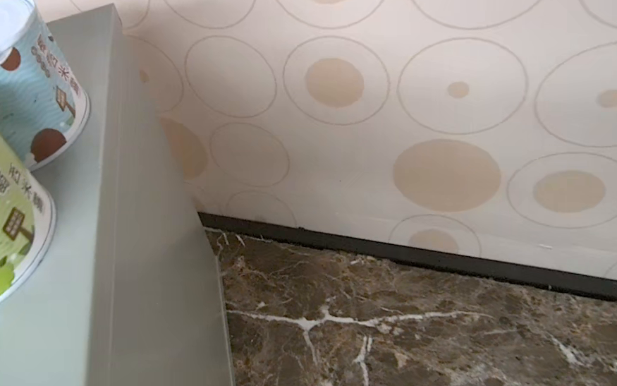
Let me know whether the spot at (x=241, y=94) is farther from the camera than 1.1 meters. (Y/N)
N
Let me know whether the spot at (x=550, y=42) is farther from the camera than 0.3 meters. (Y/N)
Y
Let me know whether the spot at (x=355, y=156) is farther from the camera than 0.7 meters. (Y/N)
N
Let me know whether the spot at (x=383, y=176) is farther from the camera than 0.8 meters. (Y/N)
N
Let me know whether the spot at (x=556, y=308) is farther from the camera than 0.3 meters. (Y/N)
Y
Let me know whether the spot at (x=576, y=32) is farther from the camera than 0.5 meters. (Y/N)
N
